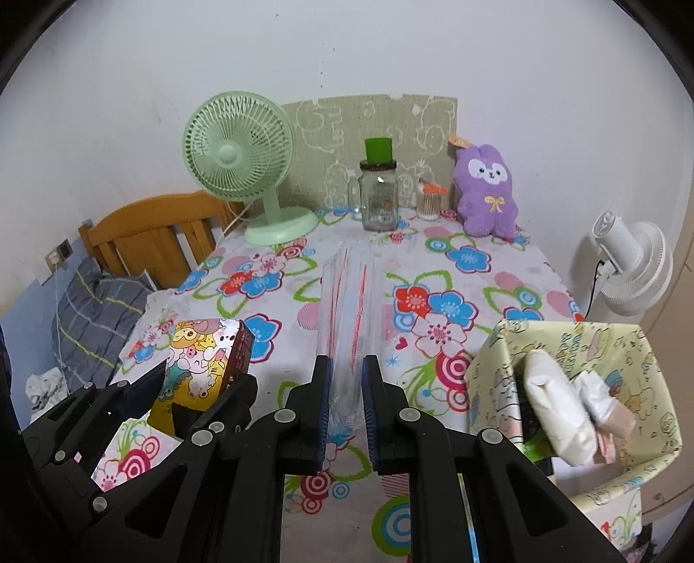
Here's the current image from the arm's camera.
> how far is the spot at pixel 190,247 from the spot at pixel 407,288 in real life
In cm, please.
approx. 72.2 cm
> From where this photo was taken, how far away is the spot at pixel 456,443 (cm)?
approx. 6.7 cm
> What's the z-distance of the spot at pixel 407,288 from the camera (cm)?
approx. 38.2 cm
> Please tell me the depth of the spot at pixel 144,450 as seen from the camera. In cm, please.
approx. 20.4 cm
